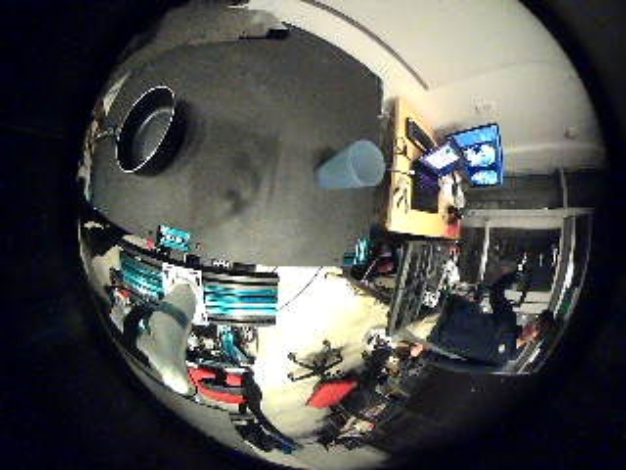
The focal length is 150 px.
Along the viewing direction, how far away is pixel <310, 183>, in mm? 397
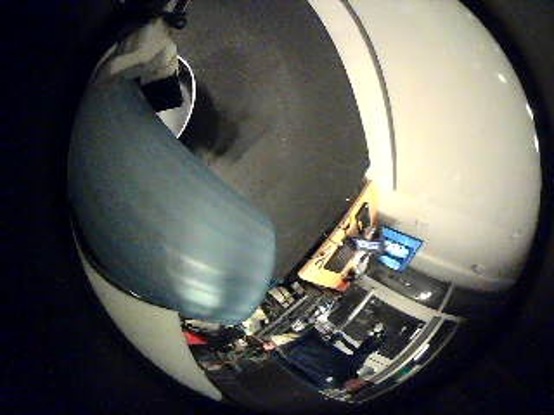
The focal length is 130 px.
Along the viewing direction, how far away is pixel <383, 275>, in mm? 1420
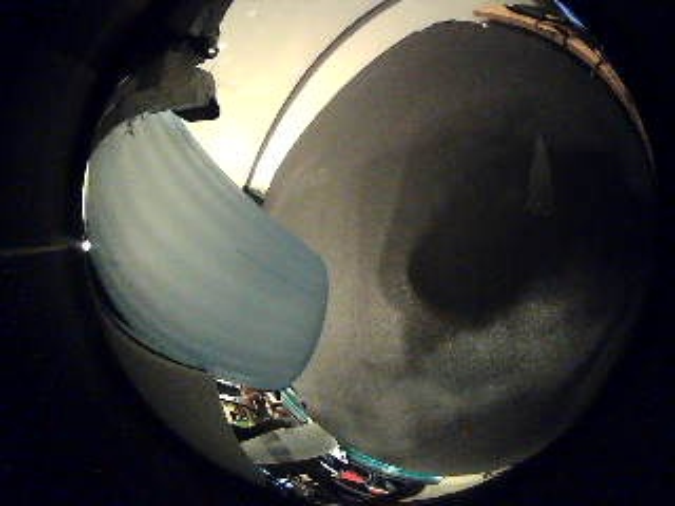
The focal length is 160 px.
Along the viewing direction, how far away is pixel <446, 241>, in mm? 109
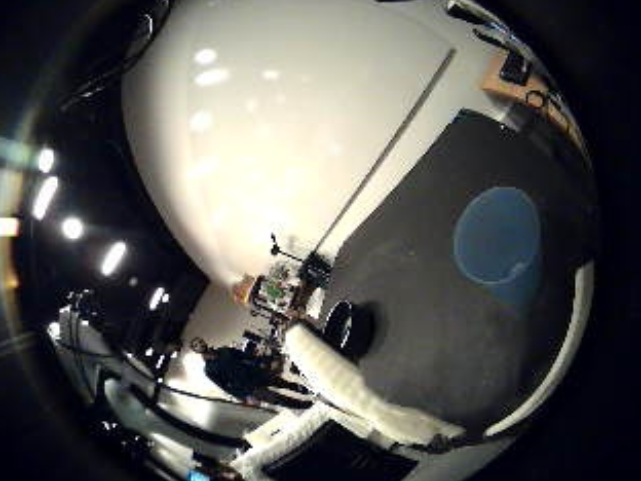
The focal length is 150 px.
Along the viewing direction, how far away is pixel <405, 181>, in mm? 668
